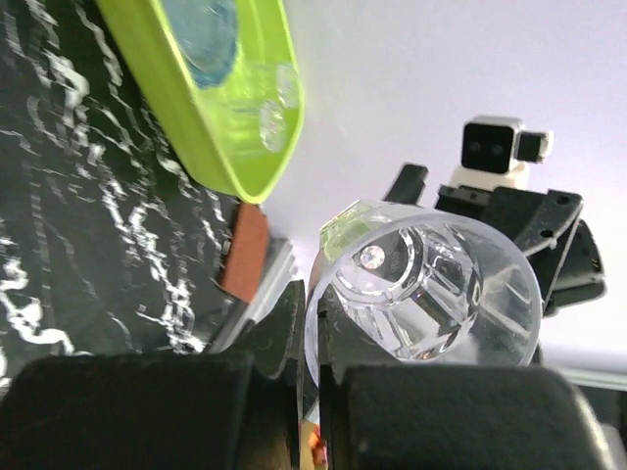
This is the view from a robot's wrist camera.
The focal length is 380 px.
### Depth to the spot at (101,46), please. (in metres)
0.353

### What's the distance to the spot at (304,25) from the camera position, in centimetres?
57.2

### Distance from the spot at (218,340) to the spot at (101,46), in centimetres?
39.2

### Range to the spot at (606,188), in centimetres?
58.0

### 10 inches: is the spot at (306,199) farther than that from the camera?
Yes

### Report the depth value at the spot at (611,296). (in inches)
26.5

